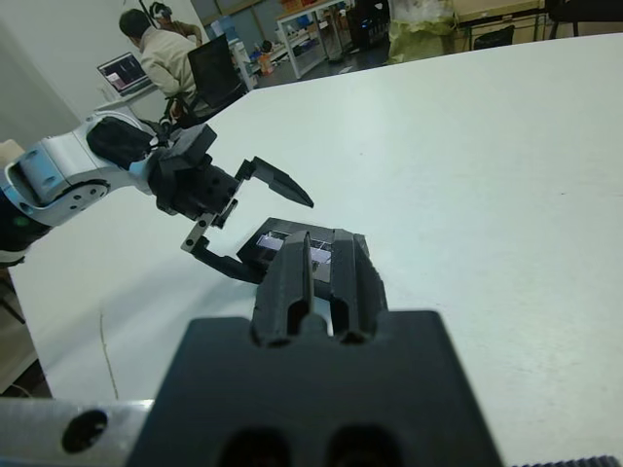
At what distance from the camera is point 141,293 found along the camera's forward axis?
344 mm

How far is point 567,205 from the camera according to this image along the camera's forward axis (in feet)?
0.762

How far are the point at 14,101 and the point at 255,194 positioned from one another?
3814 millimetres

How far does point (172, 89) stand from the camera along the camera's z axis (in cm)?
202.7

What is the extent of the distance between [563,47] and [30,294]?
91.5 centimetres

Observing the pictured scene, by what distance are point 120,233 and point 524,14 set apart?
2759mm

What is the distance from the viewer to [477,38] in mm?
2119

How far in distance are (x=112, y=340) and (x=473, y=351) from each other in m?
0.338

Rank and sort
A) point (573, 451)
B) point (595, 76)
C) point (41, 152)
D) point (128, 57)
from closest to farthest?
point (573, 451), point (41, 152), point (595, 76), point (128, 57)

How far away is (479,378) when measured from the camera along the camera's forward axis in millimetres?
169

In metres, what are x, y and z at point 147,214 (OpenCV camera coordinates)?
(-0.304, -0.061, 0.504)

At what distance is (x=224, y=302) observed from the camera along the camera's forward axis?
284mm

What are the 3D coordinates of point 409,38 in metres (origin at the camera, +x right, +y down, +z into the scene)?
(0.645, -1.556, 2.112)

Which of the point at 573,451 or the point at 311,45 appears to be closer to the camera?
the point at 573,451

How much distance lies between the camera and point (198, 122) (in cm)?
215.8

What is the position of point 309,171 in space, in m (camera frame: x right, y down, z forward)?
(-0.018, -0.114, 0.420)

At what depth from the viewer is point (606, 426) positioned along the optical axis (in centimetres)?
13.4

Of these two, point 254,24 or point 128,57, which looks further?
point 254,24

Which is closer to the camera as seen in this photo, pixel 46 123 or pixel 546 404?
pixel 546 404

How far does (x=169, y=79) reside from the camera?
1994 millimetres

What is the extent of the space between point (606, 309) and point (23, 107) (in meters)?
4.202

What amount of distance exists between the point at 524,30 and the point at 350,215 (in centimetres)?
265.0

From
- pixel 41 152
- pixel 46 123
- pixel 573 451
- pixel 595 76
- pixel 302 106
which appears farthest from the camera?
pixel 46 123
